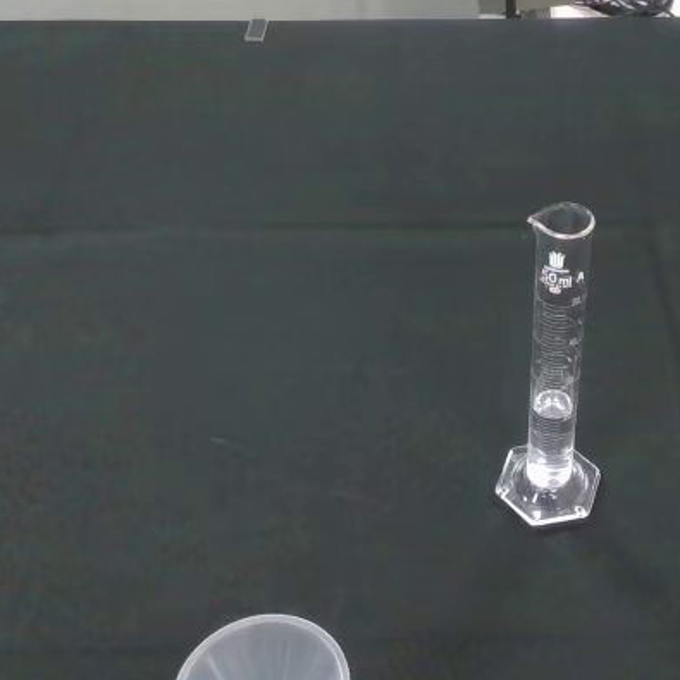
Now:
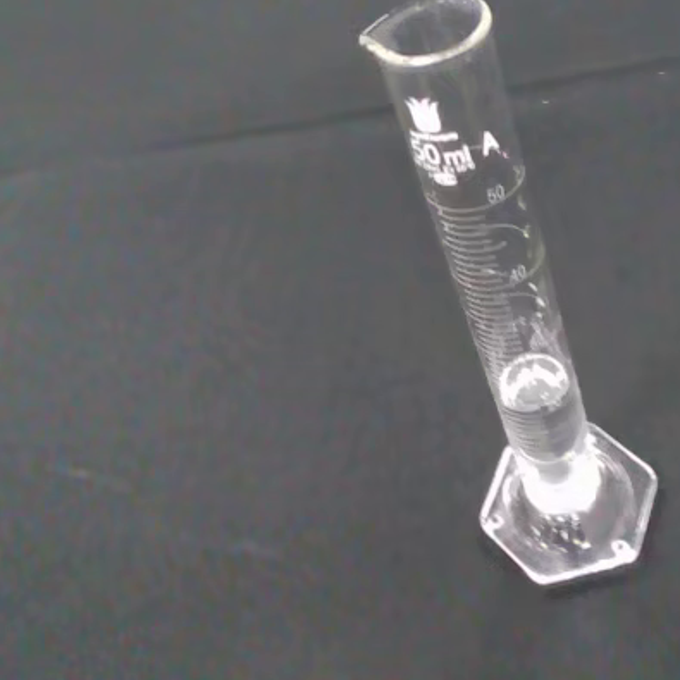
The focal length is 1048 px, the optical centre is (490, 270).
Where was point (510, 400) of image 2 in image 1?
[541, 412]
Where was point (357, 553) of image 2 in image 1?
[416, 502]
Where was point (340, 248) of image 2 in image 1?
[386, 315]
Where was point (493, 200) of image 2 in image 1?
[573, 304]
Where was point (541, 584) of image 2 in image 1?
[532, 525]
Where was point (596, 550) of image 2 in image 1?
[565, 509]
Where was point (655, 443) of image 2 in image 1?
[597, 454]
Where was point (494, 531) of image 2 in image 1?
[504, 495]
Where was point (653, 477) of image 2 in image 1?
[598, 473]
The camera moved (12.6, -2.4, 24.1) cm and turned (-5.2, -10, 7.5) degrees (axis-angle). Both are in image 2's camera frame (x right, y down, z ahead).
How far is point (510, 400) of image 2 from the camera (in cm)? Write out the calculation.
Same point in image 1: (541, 412)
Lens distortion: small
Corrected for the turn = (541, 412) rotated by (5.2, 10, -7.5) degrees = (739, 298)
Disparity in x = 739 − 510 = 229 px
Pixels from centre = 739 − 490 = 249 px
Depth = (focal length × move right − pixels from centre × move ahead) ÷ disparity = (1048 × 12.6 − 249 × 24.1) ÷ 229 = (13204.8 − 6000.9) ÷ 229 = 7203.9 ÷ 229 = 31.5 cm
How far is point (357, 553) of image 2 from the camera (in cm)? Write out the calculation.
Same point in image 1: (416, 502)
Lens distortion: small
Corrected for the turn = (416, 502) rotated by (5.2, 10, -7.5) degrees = (623, 401)
Disparity in x = 623 − 357 = 266 px
Pixels from centre = 623 − 490 = 133 px
Depth = (focal length × move right − pixels from centre × move ahead) ÷ disparity = (1048 × 12.6 − 133 × 24.1) ÷ 266 = (13204.8 − 3205.3) ÷ 266 = 9999.5 ÷ 266 = 37.6 cm
